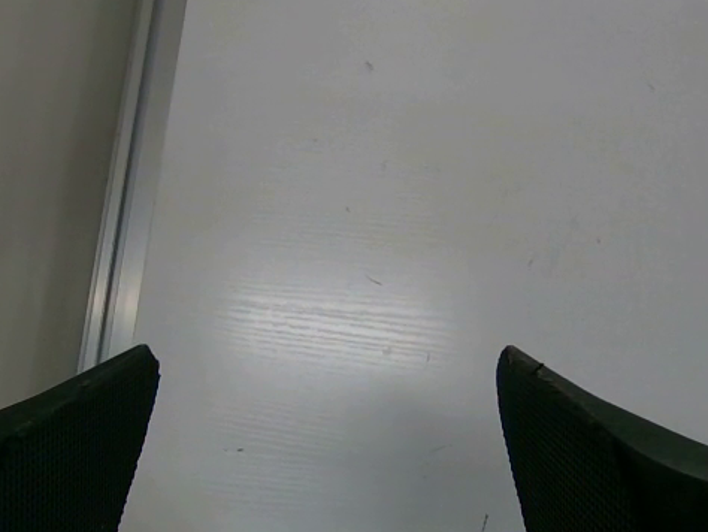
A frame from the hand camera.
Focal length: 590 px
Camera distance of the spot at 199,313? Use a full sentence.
The z-distance from the camera to the spot at 199,313 is 43.6 centimeters.
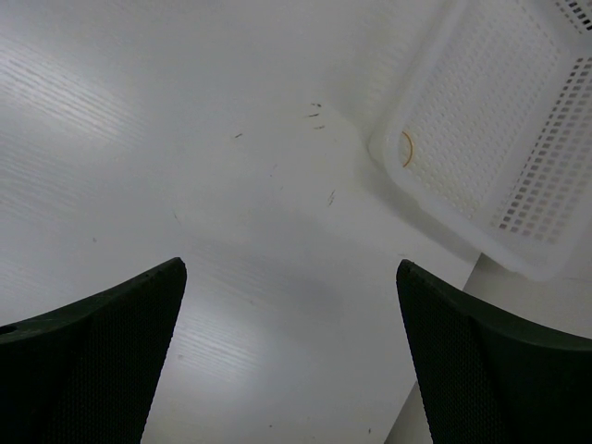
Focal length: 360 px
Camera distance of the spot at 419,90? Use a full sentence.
The z-distance from the camera to the spot at 419,90 is 29.3 centimeters.
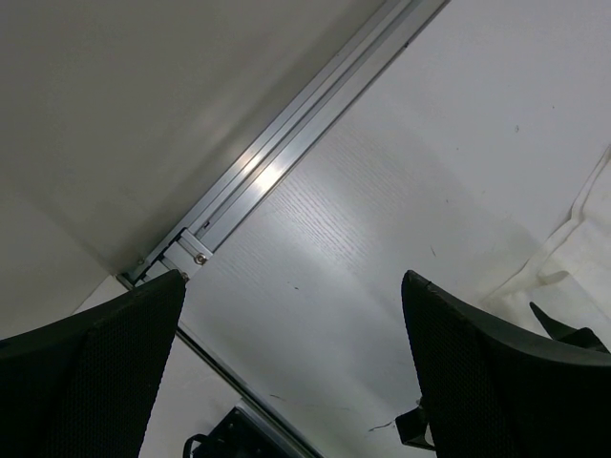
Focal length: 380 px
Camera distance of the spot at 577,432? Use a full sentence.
The z-distance from the camera to the spot at 577,432 is 5.6 centimeters.
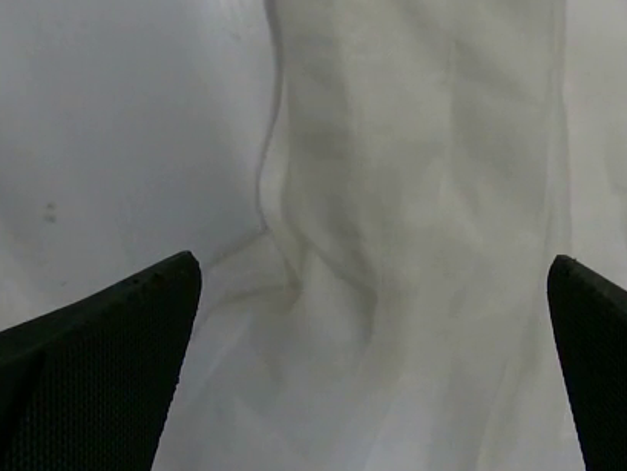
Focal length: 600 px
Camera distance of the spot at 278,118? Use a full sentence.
The z-distance from the camera to the spot at 278,118 is 27.1 centimeters.
